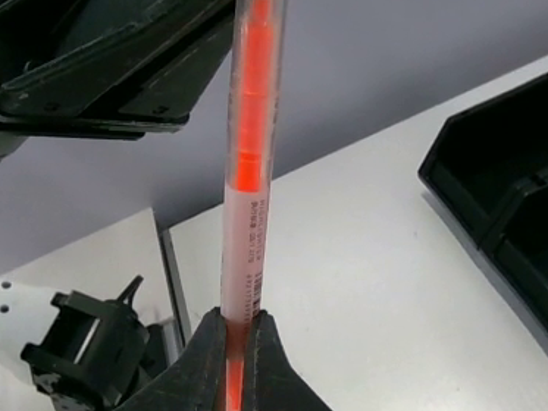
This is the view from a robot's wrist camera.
- Depth estimate for the orange pen near 253,125, please.
- 11.8 cm
- please estimate depth for the point at 90,201
- 70.6 cm
- From the point at 202,210, how far is the orange pen near 253,125?
- 64.5 cm
- For the log: distance between the point at 6,16 and the point at 332,323?
- 43.0 cm
